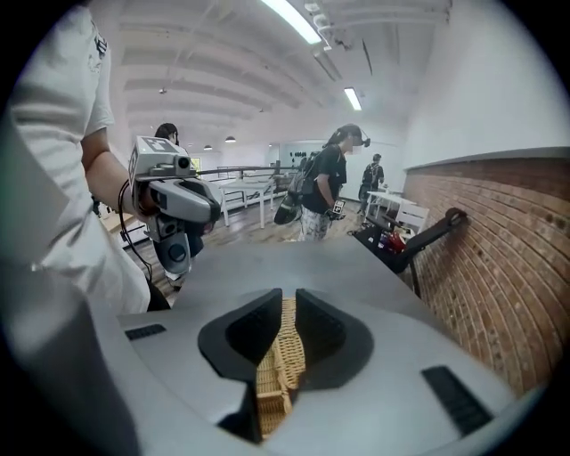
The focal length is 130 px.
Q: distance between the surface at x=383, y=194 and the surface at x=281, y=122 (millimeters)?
Looks like 5120 mm.
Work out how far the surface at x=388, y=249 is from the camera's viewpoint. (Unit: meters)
The surface at x=388, y=249 sits about 1.182 m away.
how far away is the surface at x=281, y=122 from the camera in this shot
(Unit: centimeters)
Somewhere near 499.5 cm.
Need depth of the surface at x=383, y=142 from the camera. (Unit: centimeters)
The depth is 340.6 cm.
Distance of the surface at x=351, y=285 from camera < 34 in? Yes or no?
yes
